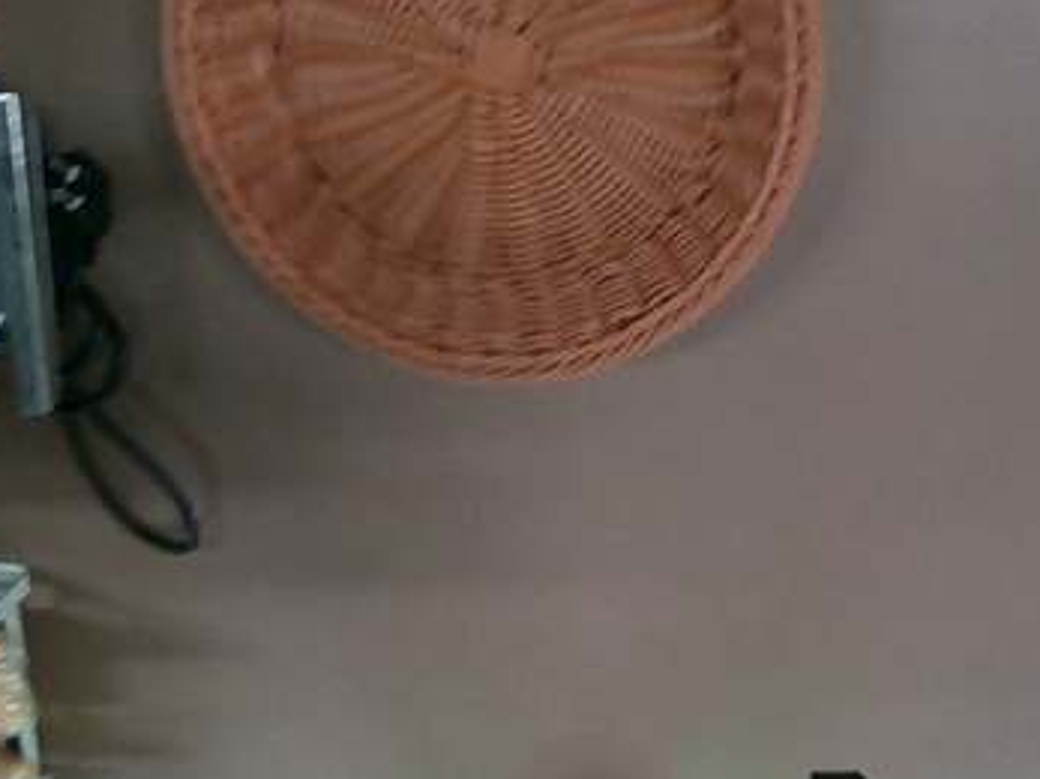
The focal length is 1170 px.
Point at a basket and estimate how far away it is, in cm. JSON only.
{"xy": [493, 28], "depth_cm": 55.1}
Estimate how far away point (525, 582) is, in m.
0.677
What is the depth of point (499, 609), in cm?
68.5
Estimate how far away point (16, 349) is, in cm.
55.2
